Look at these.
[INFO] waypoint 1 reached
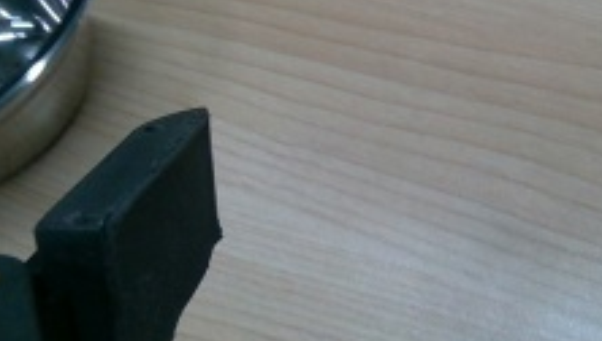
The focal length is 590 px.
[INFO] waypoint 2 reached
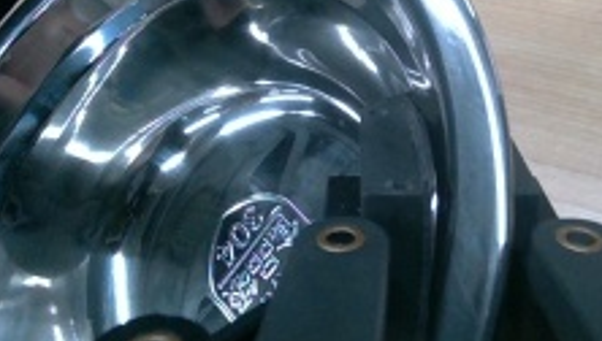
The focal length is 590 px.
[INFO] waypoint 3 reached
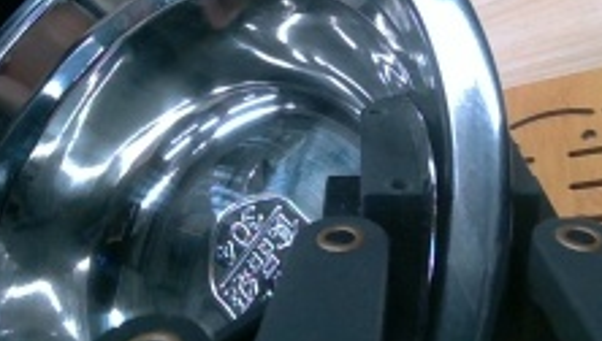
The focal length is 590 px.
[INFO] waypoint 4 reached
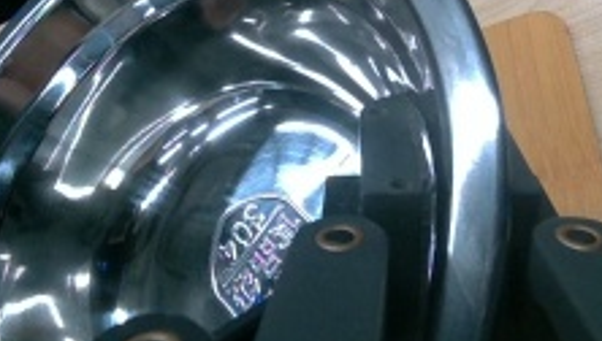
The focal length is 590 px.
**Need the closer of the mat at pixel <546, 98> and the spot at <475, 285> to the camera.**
the spot at <475, 285>

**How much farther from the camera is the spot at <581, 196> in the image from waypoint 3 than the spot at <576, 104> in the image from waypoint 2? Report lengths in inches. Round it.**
1 inch

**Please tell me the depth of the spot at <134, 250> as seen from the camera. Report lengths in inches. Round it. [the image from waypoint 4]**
7 inches

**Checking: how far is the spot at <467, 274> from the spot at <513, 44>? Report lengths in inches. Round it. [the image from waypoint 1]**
3 inches

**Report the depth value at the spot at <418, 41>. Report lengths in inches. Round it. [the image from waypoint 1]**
8 inches

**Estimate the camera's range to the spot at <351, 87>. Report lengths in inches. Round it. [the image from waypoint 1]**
8 inches

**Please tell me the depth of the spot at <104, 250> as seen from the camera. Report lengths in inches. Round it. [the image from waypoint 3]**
7 inches

